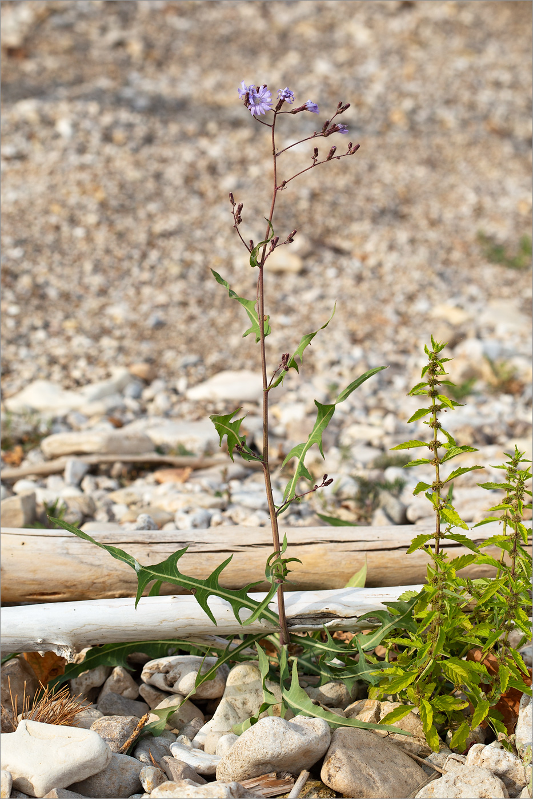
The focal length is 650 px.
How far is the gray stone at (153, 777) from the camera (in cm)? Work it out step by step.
Edges: (142, 786), (163, 771)
Real size: about 8.7 cm
Size in the image = sqrt((163 - 142)^2 + (786 - 771)^2) = 26 px
Distance from the camera = focal length * real size / size in the image = 650 * 8.7 / 26 = 217.5 cm
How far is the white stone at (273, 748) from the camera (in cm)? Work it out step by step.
Edges: (221, 757), (329, 743)
Real size: about 36.3 cm
Size in the image = sqrt((329 - 221)^2 + (757 - 743)^2) = 109 px
Distance from the camera = focal length * real size / size in the image = 650 * 36.3 / 109 = 216.5 cm
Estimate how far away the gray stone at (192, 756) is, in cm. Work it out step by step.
Edges: (169, 747), (218, 763)
Real size: about 18.5 cm
Size in the image = sqrt((218 - 169)^2 + (763 - 747)^2) = 52 px
Distance from the camera = focal length * real size / size in the image = 650 * 18.5 / 52 = 231.2 cm
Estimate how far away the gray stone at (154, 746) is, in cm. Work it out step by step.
Edges: (132, 753), (171, 753)
Real size: about 14.4 cm
Size in the image = 171 - 132 = 39 px
Distance from the camera = focal length * real size / size in the image = 650 * 14.4 / 39 = 240.0 cm
